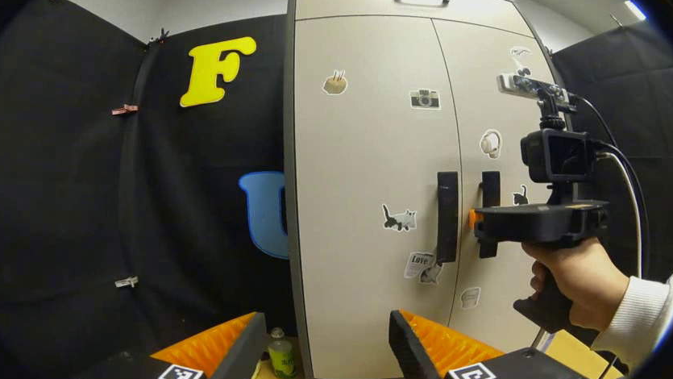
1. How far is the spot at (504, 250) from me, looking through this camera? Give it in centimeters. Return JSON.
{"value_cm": 36.0}
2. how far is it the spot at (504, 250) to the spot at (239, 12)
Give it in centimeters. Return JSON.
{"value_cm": 129.0}
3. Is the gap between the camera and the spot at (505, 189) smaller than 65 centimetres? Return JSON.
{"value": true}
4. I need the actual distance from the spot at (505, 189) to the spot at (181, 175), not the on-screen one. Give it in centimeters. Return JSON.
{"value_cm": 91.2}
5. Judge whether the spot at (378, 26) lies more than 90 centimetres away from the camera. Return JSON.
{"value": false}
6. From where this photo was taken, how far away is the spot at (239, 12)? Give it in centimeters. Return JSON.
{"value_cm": 81.1}
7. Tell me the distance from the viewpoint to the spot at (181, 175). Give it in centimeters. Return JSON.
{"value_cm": 77.5}
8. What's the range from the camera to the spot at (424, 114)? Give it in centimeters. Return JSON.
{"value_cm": 37.0}
